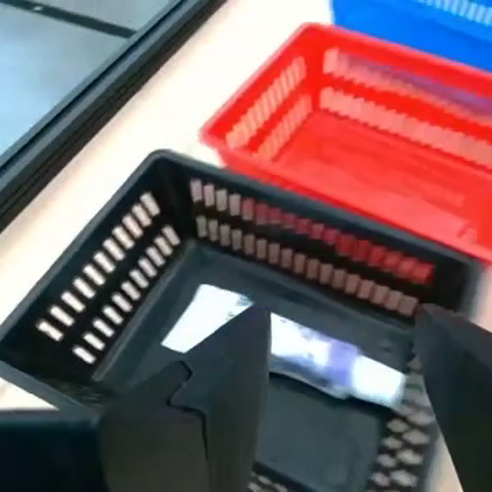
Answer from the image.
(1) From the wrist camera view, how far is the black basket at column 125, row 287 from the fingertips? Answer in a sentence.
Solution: The black basket at column 125, row 287 is 13 cm away.
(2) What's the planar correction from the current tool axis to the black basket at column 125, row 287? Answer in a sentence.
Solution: The gripper should go 9 cm to the left and 3 cm down.
